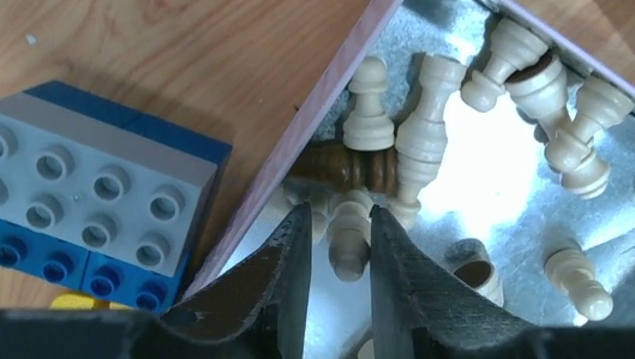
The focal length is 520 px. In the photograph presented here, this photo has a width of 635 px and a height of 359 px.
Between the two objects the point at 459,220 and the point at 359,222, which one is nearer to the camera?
the point at 359,222

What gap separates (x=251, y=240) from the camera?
18.9 centimetres

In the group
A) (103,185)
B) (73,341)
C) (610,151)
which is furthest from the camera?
(610,151)

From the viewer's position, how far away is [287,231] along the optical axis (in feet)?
0.39

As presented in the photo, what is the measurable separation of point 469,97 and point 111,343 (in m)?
0.14

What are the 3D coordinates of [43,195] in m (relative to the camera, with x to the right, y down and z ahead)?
(-0.077, 0.004, 0.151)

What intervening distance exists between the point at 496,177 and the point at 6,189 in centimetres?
15.2

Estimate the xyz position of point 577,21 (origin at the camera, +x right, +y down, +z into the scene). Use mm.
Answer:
(83, -51, 159)

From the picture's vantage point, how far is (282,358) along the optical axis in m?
0.07

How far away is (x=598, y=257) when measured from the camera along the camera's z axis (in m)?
0.19

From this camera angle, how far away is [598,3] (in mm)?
156

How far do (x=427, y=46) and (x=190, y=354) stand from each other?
5.58 inches

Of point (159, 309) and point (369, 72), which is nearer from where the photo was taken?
point (369, 72)

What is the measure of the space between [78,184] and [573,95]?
0.15 meters

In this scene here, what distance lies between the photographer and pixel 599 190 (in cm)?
16.3

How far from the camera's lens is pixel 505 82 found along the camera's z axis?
6.02 inches

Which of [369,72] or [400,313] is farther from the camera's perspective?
[369,72]

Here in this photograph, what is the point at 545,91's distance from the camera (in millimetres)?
146

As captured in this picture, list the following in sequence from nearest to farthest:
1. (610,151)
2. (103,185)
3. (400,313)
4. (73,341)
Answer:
(73,341), (400,313), (103,185), (610,151)

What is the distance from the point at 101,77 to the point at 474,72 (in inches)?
4.82

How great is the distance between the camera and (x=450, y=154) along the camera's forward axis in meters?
0.17

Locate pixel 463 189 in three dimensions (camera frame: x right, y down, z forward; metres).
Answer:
(0.051, 0.003, 0.180)

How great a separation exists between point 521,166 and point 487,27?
0.163ft
